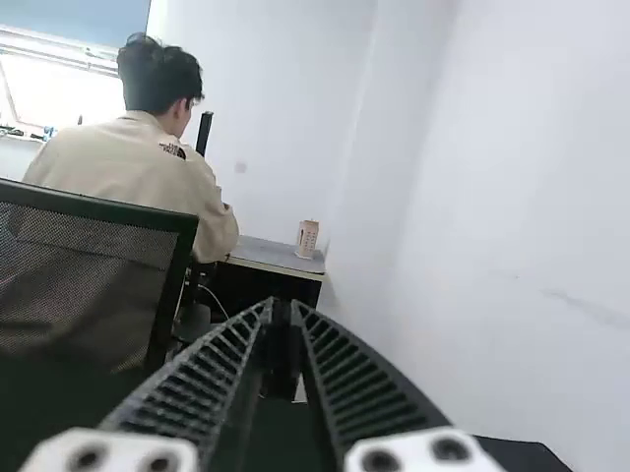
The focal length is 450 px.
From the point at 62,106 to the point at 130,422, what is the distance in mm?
2754

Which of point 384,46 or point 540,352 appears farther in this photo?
point 384,46

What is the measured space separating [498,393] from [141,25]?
2.351 meters

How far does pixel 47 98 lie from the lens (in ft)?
7.893

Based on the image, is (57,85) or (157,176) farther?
(57,85)

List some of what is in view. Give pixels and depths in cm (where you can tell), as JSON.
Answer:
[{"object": "window", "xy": [54, 92]}, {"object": "dark desk", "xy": [277, 261], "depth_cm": 192.2}, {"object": "small pale carton", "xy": [308, 239], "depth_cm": 215.7}, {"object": "black mesh chair", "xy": [89, 274]}]

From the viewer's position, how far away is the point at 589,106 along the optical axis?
0.782 metres

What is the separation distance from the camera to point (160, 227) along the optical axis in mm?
780

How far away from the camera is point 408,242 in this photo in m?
1.383

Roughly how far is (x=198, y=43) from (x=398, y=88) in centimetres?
110.2

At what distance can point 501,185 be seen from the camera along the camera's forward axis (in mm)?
989

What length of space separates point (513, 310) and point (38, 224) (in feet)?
2.849

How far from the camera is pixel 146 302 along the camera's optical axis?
0.801 m

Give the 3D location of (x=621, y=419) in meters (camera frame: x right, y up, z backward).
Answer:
(0.432, -0.264, -0.614)

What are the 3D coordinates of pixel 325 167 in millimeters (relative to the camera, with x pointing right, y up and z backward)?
(82, 313, -2273)

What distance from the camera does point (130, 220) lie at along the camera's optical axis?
760 millimetres

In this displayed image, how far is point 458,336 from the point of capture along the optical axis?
1044mm

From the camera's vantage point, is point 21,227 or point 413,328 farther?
point 413,328
